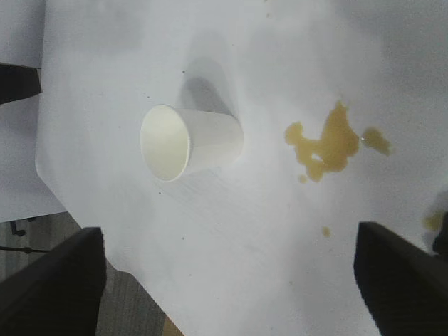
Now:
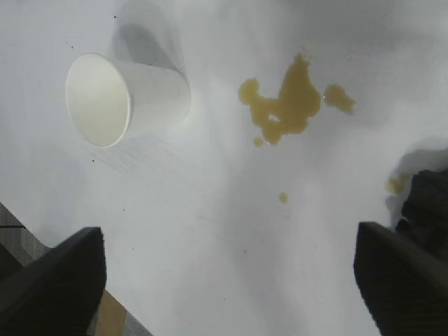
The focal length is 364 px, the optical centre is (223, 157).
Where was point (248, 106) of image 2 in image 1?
[293, 146]
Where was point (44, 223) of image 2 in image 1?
[115, 248]
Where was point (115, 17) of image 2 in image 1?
[183, 72]
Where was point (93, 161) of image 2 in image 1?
[160, 193]
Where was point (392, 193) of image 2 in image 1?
[429, 231]
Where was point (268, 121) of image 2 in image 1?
[311, 160]
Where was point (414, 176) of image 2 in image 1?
[445, 213]
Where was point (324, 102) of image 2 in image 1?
[362, 144]
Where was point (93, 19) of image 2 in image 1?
[165, 74]
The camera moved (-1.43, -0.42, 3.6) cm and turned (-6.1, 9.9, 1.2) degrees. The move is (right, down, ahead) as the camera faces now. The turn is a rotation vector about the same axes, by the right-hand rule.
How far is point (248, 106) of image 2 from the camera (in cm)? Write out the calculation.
Same point in image 1: (293, 146)
Lens distortion: small
With the camera's turn undone = (293, 146) rotated by (6.1, -9.9, -1.2) degrees = (229, 107)
Parallax in x = 229 - 248 = -19 px
Pixels from centre = 229 - 223 = 6 px
Depth = (focal length * move right - pixels from centre * move ahead) / parallax = (364 * (-1.43) - 6 * 3.6) / (-19) = (-520.52 - 21.6) / (-19) = -542.12 / (-19) = 28.5 cm
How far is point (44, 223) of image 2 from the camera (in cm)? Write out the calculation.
Same point in image 1: (115, 248)
Lens distortion: small
With the camera's turn undone = (115, 248) rotated by (6.1, -9.9, -1.2) degrees = (47, 215)
Parallax in y = 215 - 223 = -8 px, too small to triangulate
Estimated depth ~ 50.8 cm
